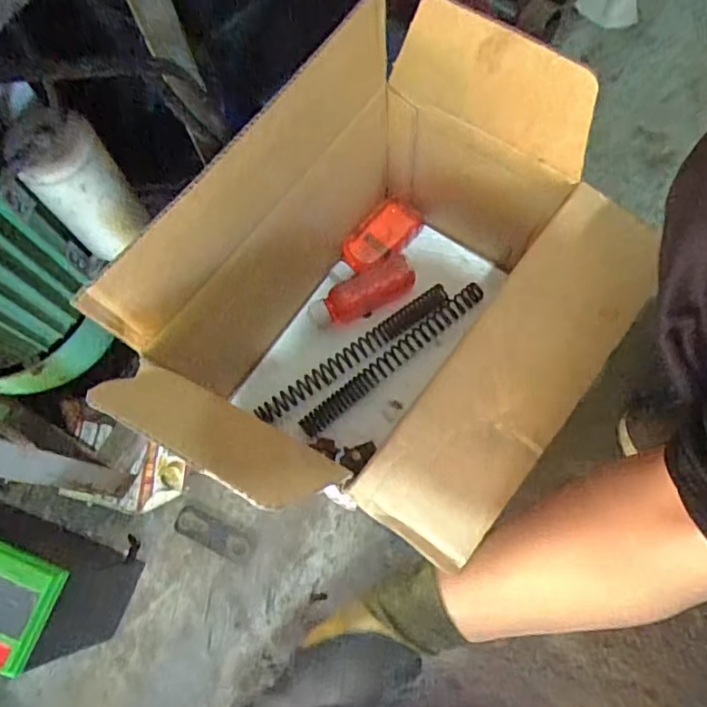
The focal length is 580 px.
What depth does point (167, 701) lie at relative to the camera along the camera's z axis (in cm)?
55.7

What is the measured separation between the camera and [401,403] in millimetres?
623

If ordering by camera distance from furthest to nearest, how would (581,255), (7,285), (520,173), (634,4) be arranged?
(634,4) > (520,173) > (581,255) > (7,285)

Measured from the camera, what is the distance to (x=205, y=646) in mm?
569

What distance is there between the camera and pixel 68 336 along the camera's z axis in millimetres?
481

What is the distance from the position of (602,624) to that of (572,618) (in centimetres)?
1.7

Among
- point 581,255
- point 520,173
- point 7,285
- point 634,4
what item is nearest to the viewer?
point 7,285

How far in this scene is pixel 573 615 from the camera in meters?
0.36

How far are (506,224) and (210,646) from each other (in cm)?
51.3

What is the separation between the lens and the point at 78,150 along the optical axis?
36.9 centimetres

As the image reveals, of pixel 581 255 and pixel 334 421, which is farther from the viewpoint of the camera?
pixel 334 421

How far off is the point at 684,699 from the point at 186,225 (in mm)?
609

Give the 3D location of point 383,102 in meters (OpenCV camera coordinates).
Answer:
(0.027, -0.226, 0.523)

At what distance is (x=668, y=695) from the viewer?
21.48 inches

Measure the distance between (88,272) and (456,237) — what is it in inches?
15.50

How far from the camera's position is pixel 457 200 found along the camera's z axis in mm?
614

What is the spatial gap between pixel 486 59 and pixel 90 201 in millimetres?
303

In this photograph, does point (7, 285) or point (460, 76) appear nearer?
point (7, 285)

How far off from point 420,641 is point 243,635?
9.06 inches

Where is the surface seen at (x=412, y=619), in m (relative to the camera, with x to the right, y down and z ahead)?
(0.042, 0.189, 0.412)

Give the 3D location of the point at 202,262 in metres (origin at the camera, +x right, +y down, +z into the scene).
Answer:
(-0.118, -0.071, 0.454)

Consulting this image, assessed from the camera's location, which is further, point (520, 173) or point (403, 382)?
point (403, 382)

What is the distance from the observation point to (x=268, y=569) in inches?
23.15
